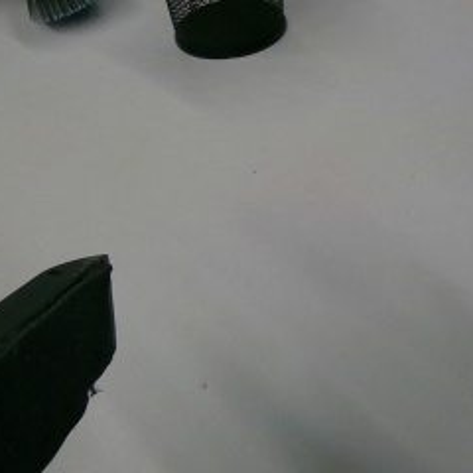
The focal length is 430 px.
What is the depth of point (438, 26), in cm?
29.3
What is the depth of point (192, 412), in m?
0.147
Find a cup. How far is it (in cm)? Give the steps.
Pixel: (225, 26)
Edges: (174, 29), (284, 29)
Size in the image = 284 - 174 = 110 px
Physical size ~ 7.8 cm
Distance from the camera = focal length * physical size / size in the image = 430 * 7.8 / 110 = 30.5 cm
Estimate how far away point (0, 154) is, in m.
0.253
